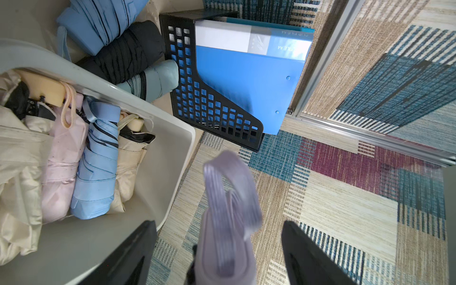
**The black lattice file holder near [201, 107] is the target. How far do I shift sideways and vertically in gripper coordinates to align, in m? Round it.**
0.05 m to the left / 0.04 m down

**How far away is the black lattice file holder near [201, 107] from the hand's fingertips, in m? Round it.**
0.36 m

